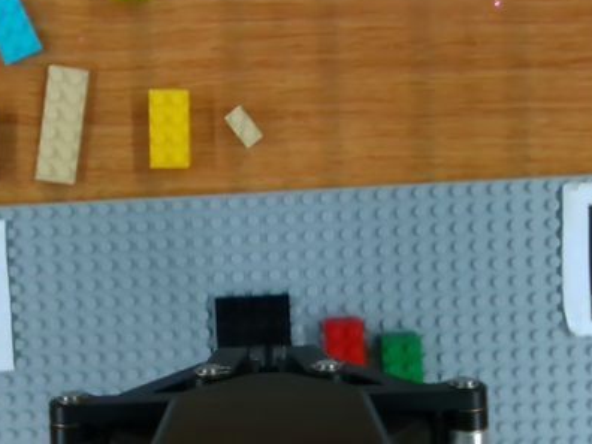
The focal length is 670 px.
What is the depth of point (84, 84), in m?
0.284
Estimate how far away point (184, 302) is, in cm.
29.1
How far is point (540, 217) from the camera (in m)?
0.289
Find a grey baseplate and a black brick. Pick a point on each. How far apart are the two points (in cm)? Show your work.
Grey baseplate: at (163, 265), depth: about 29.0 cm
Black brick: at (251, 320), depth: about 28.6 cm
Difference across the image: about 4.5 cm
Depth difference = 29.0 - 28.6 = 0.4 cm
Distance = sqrt(difference across the image^2 + depth difference^2) = sqrt(4.5^2 + 0.4^2) = 4.5 cm
